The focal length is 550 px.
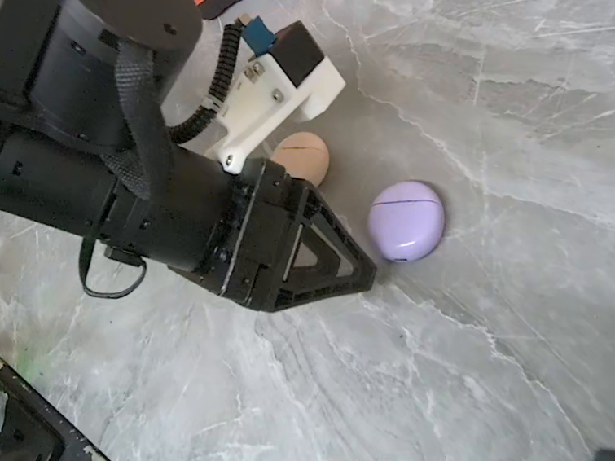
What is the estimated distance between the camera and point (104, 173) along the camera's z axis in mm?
243

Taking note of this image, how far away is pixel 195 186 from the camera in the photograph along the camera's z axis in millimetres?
268

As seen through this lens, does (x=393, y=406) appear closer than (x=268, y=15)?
Yes

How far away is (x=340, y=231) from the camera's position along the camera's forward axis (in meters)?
0.299

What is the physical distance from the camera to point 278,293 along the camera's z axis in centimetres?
28.8

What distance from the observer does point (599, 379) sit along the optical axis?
27.5 centimetres

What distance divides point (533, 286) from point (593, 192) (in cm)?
6.1

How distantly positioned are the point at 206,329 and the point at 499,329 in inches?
8.18

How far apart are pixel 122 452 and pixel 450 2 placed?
401 millimetres

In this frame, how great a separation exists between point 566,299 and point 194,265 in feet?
0.642

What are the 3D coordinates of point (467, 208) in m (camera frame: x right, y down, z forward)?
(0.100, -0.014, 0.346)

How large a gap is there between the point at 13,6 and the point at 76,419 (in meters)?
0.341

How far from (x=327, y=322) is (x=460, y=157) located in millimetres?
134

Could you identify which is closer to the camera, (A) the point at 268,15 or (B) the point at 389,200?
(B) the point at 389,200

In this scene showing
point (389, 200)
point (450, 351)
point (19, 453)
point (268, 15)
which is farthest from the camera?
point (268, 15)

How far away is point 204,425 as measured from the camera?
0.379 meters

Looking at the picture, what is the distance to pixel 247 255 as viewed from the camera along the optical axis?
26.7 cm

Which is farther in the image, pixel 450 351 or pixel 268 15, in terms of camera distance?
pixel 268 15

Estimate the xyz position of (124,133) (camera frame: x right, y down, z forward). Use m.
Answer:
(-0.074, -0.037, 0.218)

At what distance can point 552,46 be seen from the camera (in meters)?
0.362

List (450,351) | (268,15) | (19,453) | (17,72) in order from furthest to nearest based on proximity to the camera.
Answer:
(268,15), (19,453), (450,351), (17,72)

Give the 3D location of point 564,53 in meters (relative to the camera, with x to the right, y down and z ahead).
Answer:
(0.170, -0.110, 0.356)

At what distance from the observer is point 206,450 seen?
0.370 metres
